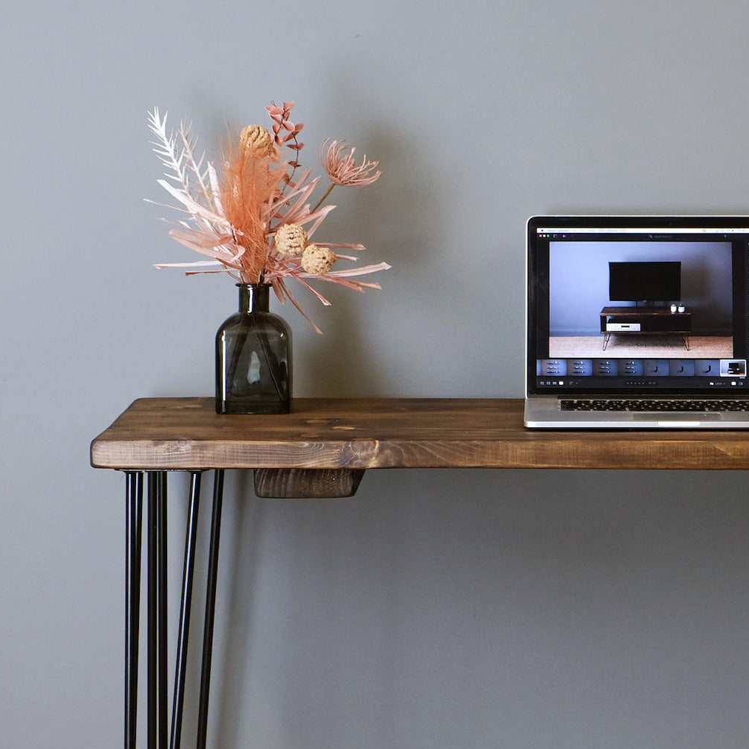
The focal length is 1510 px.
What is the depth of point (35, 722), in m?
2.078
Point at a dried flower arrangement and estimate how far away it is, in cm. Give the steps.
Location: (260, 205)
Endpoints: (154, 148), (383, 269)
Size in pixels = √((383 - 154)² + (269 - 148)²) = 259 px
Physical size ≈ 31.8 cm
Depth = focal length · physical size / size in pixels = 1510 · 31.8 / 259 = 185.4 cm
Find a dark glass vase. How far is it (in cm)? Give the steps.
Location: (253, 358)
Endpoints: (251, 412), (254, 285)
Size in pixels = √((254 - 251)² + (412 - 285)²) = 127 px
Physical size ≈ 15.7 cm
Depth = focal length · physical size / size in pixels = 1510 · 15.7 / 127 = 186.7 cm
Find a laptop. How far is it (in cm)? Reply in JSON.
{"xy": [673, 322], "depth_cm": 188.7}
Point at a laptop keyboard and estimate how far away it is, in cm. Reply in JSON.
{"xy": [670, 405], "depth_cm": 180.5}
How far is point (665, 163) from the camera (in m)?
1.968
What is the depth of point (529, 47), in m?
1.956
